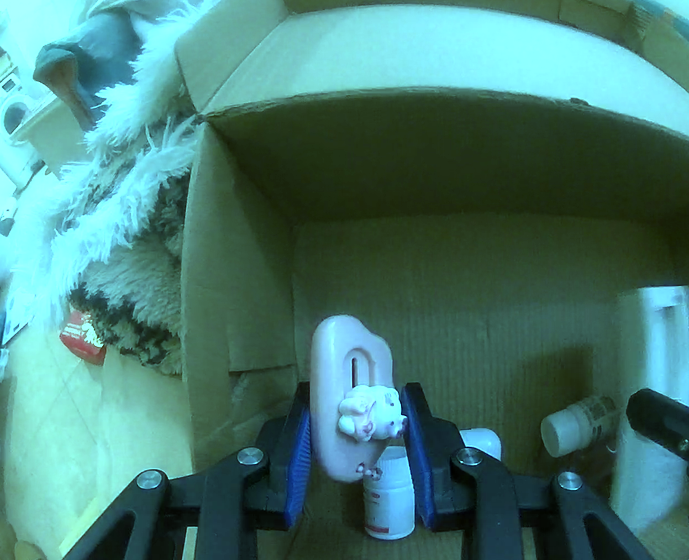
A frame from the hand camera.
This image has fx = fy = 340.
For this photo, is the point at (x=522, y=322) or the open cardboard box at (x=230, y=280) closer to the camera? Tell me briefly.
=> The open cardboard box at (x=230, y=280) is closest.
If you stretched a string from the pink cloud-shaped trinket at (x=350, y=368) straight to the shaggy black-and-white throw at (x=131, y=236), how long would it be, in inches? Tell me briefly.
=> Close to 5.7 in.
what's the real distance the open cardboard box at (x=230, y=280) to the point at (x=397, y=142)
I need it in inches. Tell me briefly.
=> About 3.0 in apart.
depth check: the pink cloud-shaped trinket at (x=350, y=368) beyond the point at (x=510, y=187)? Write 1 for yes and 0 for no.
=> 0
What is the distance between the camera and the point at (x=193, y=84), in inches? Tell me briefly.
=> 3.6 in or so.
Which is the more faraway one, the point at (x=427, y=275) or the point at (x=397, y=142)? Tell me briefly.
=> The point at (x=427, y=275).
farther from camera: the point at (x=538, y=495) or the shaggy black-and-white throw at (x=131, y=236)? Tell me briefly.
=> The shaggy black-and-white throw at (x=131, y=236) is further away.
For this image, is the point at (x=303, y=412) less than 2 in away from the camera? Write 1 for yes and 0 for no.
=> 0
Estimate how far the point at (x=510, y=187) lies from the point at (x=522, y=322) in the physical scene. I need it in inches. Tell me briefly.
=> I'd say 2.9 in.
